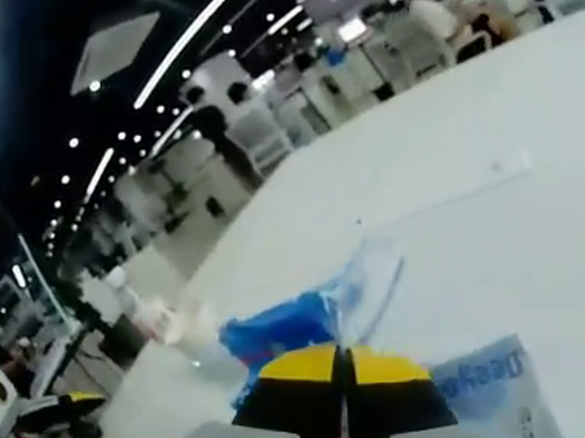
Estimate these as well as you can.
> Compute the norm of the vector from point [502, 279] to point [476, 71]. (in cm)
60.5 centimetres
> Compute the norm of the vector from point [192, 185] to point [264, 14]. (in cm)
298.1 centimetres
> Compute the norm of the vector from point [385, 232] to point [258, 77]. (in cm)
338.2 centimetres
